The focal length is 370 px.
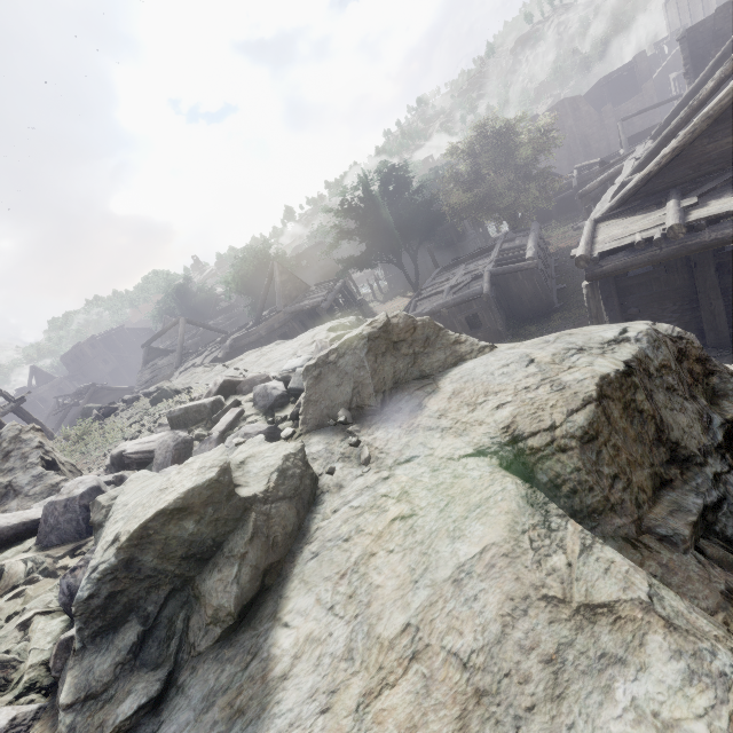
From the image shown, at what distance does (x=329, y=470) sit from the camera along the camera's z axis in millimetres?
2523

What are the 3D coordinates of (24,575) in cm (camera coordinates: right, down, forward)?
(-265, 162, 285)

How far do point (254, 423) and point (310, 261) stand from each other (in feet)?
147

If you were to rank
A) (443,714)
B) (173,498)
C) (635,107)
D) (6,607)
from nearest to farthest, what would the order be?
(443,714) < (173,498) < (6,607) < (635,107)

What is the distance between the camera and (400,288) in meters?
46.0

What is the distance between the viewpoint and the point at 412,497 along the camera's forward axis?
6.47 feet

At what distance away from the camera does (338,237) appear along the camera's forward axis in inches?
1350

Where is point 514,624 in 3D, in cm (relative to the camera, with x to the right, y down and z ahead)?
(49, 85, 121)

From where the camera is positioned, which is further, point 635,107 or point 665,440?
point 635,107

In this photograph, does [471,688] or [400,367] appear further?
[400,367]

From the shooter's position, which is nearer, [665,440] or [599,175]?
[665,440]

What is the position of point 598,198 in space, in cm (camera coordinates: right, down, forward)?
(1351, -977, 2134)

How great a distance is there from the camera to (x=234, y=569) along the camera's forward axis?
181 centimetres

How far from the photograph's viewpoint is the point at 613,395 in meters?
2.01

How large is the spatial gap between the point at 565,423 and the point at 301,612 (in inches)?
62.4

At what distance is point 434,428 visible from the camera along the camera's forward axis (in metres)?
2.39

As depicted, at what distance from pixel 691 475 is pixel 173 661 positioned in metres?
2.93

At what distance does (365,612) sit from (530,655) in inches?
25.2

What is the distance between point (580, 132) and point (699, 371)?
74202 mm

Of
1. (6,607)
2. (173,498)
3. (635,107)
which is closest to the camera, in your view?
(173,498)

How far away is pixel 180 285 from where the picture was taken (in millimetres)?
60969

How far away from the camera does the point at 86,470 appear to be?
278 inches

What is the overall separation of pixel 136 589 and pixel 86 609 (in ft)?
0.78
